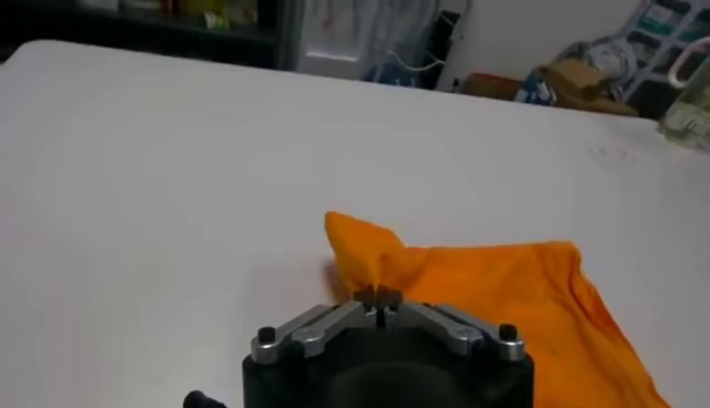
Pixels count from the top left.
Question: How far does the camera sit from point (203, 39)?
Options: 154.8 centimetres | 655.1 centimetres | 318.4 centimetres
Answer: 154.8 centimetres

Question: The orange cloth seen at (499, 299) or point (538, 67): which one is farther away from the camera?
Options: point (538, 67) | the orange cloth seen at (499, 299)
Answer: point (538, 67)

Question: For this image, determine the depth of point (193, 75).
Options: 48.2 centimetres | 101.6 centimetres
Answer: 48.2 centimetres

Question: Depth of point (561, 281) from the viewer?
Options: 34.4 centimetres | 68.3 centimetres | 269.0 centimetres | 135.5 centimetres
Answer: 34.4 centimetres

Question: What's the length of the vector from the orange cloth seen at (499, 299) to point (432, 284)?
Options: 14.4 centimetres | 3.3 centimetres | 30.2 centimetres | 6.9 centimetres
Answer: 6.9 centimetres

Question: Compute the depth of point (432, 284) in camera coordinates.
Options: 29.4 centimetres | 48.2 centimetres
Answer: 29.4 centimetres

